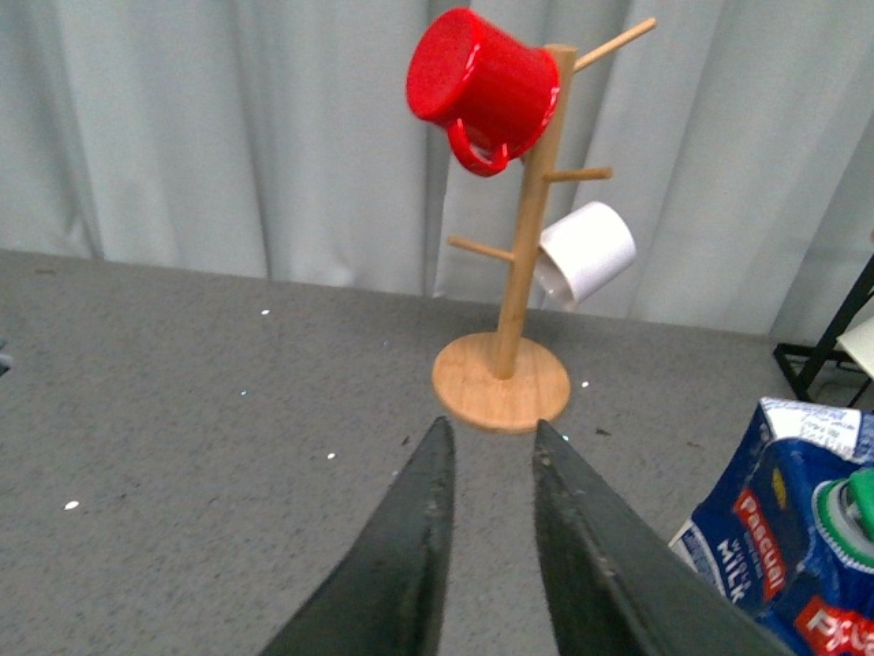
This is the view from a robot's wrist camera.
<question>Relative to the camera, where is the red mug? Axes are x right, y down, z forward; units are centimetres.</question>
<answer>2.4, -14.3, 30.7</answer>
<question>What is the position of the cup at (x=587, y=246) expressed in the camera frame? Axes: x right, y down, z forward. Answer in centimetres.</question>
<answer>11.9, -7.1, 42.8</answer>
